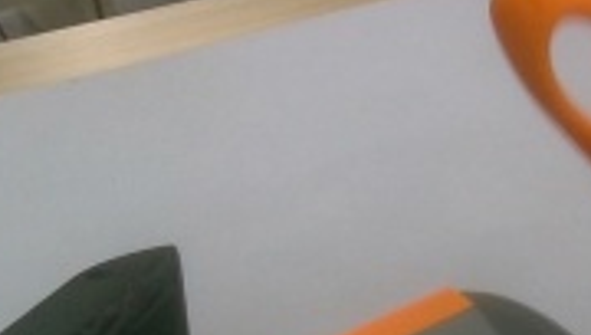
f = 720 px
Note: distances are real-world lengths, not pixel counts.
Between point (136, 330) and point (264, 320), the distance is 168 mm.
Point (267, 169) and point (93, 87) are 110 mm apart.
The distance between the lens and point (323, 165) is 315 mm.
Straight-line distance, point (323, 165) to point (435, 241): 66 mm.
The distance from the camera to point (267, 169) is 316 mm.
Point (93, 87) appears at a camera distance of 375 mm.
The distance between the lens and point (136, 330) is 82 mm.
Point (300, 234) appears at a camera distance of 281 mm.
